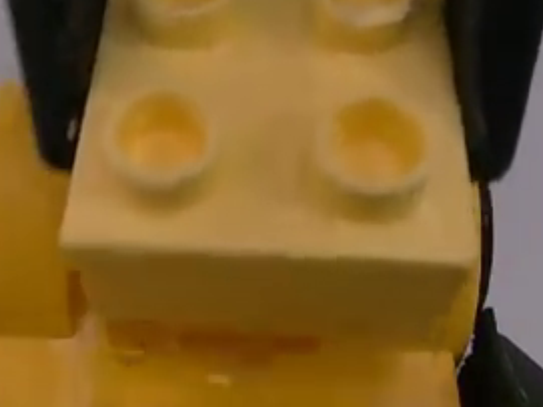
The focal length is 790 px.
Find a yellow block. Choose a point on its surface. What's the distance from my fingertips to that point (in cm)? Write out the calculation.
Where the fingertips would meet: at (197, 385), depth ≈ 9.5 cm
Yellow block: at (271, 179), depth ≈ 6.5 cm
Ahead = object depth − fingertip depth = 6.5 − 9.5 = -3.0 cm
Right of the fingertips ≈ 0.6 cm
Down from the fingertips ≈ -2.8 cm
Distance = √(ahead² + right² + down²) = √((-3.0)² + 0.6² + (-2.8)²) = 4.1 cm
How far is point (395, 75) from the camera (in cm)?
7.0
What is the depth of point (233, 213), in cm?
6.3
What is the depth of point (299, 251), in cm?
6.1
